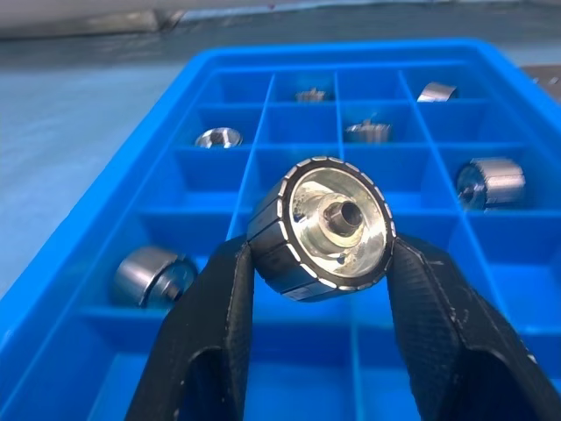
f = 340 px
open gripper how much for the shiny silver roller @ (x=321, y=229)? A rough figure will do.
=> 4 cm
